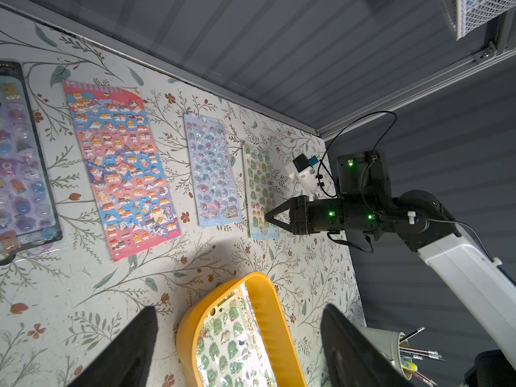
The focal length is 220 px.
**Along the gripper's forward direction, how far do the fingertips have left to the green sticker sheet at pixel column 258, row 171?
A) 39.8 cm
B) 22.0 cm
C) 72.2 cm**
A) 39.8 cm

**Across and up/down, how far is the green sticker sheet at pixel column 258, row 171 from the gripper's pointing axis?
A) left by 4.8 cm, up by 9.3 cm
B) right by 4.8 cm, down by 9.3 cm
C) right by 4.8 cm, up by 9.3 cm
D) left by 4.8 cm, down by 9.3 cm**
B) right by 4.8 cm, down by 9.3 cm

